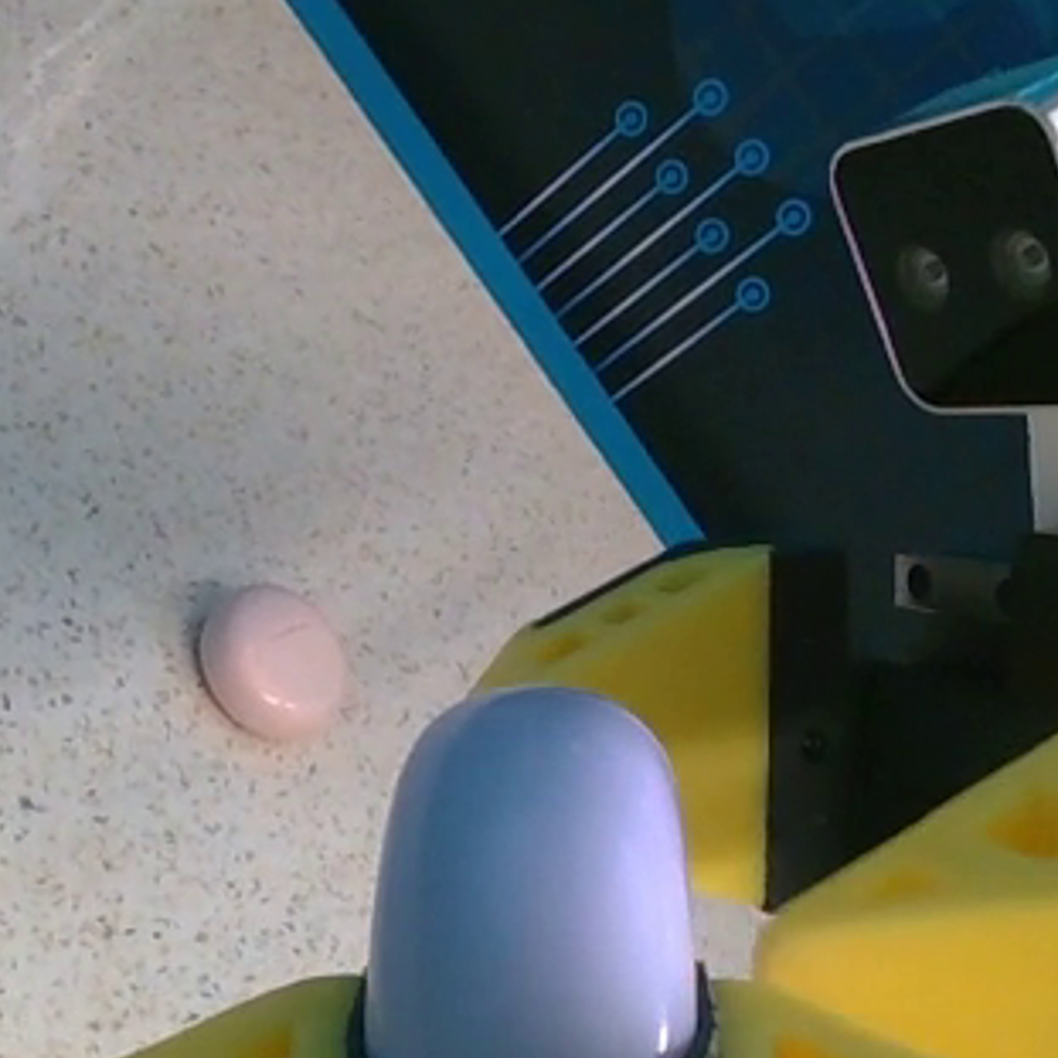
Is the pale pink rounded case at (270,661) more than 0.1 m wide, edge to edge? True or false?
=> False.
